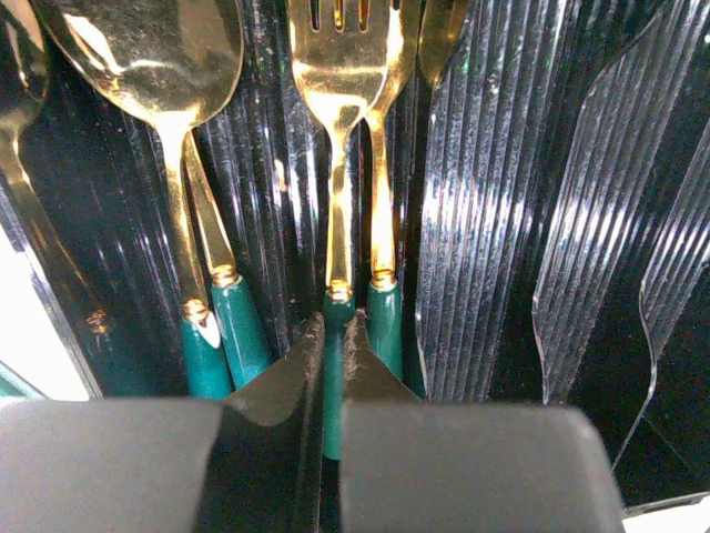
Question: How far into the scene is the spot at 315,491, counting from the camera in cm? A rough figure will do.
Answer: 7 centimetres.

Question: What's the camera's distance to the spot at 62,195 in cm? A rough figure will do.
Answer: 11 centimetres.

Question: Give an estimate of the distance between the spot at 607,141 and the spot at 230,279. I need it in cm. A rough figure will do.
Answer: 12 centimetres.

Question: Please report the distance between the lens and the spot at 230,279. I need it in cm. A rough figure will do.
Answer: 13 centimetres.

Question: So is the spot at 607,141 further from the camera than 17 centimetres, would you say? True or false?
Answer: False.

Question: I want to know how far the spot at 690,368 is from the camera. I need it in cm. A rough figure will do.
Answer: 17 centimetres.

Question: Camera distance of the spot at 170,128 in cm? A rough figure will do.
Answer: 10 centimetres.

Question: Camera distance of the spot at 683,352 in cm? A rough figure will do.
Answer: 18 centimetres.

